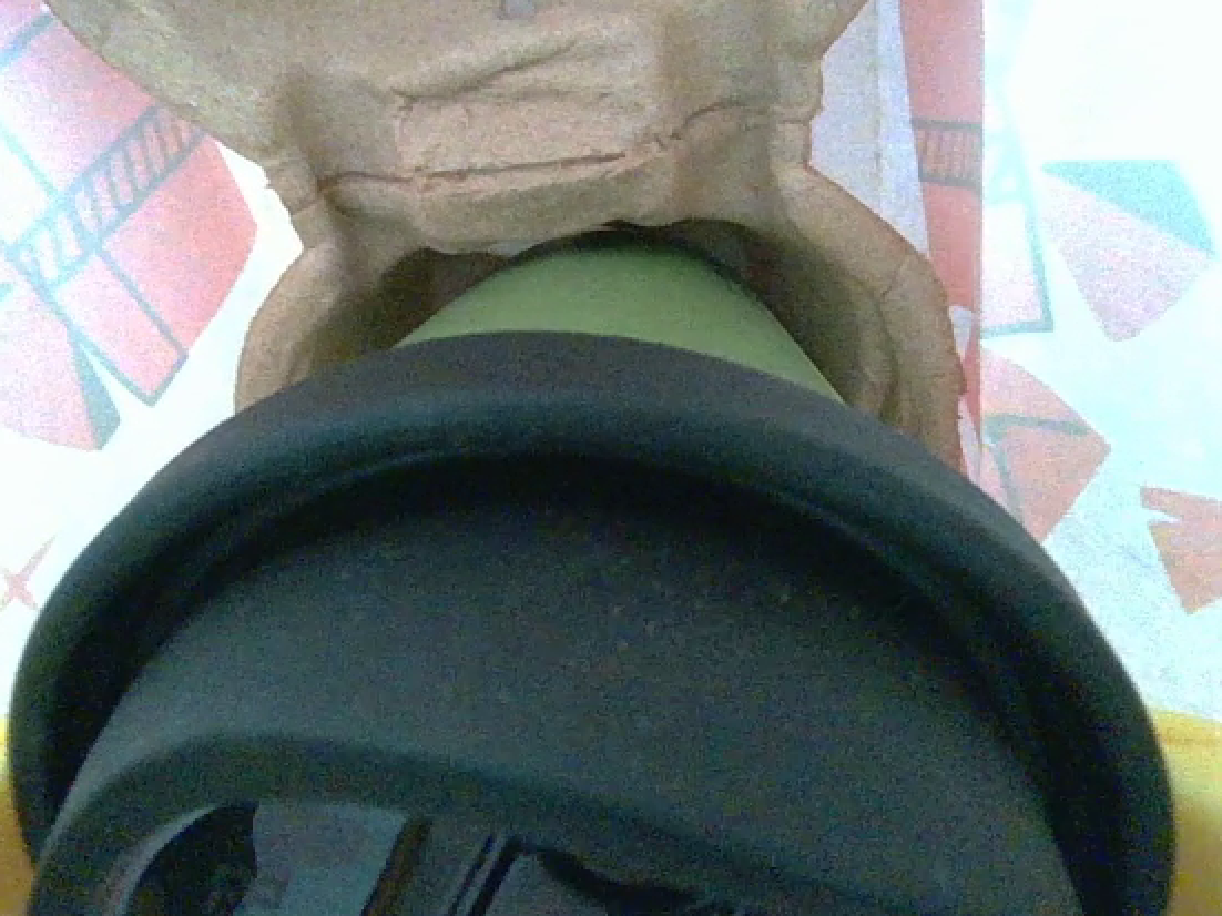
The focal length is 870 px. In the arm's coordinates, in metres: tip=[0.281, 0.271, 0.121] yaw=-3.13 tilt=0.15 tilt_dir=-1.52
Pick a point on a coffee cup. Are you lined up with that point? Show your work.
Coffee cup: at (586, 542)
Where the gripper would land: (565, 419)
Gap right in the picture ≈ 0.001 m
Gap up in the picture ≈ 0.034 m (as if seen from straight overhead; perspective puts the point's pixel below the landing spot)
Picture right, in the arm's axes = (cos(yaw), sin(yaw)) = (cos(-3.13), sin(-3.13)) = (-1.000, -0.012)
Picture up, in the arm's axes = (-sin(yaw), cos(yaw)) = (0.012, -1.000)
Move = gap right × picture right + gap up × picture up = 0.001 × (-1.000, -0.012) + 0.034 × (0.012, -1.000) = (-0.001, -0.034) m
Target = tip + move = (0.281, 0.271) + (-0.001, -0.034) = (0.280, 0.237) m
Distance to move = √((-0.001)² + (-0.034)²) = 0.034 m
Lined up (within 0.02 m)? 0.034 ≥ 0.02, so no
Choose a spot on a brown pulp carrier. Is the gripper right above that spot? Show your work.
Brown pulp carrier: at (520, 100)
Where the gripper would land: (565, 419)
Gap right in the picture ≈ -0.006 m
Gap up in the picture ≈ 0.066 m
Picture right, in the arm's axes = (cos(yaw), sin(yaw)) = (cos(-3.13), sin(-3.13)) = (-1.000, -0.012)
Picture up, in the arm's axes = (-sin(yaw), cos(yaw)) = (0.012, -1.000)
Move = gap right × picture right + gap up × picture up = -0.006 × (-1.000, -0.012) + 0.066 × (0.012, -1.000) = (0.007, -0.066) m
Target = tip + move = (0.281, 0.271) + (0.007, -0.066) = (0.288, 0.205) m
Distance to move = √(0.007² + (-0.066)²) = 0.066 m
Lined up (within 0.02 m)? 0.066 ≥ 0.02, so no
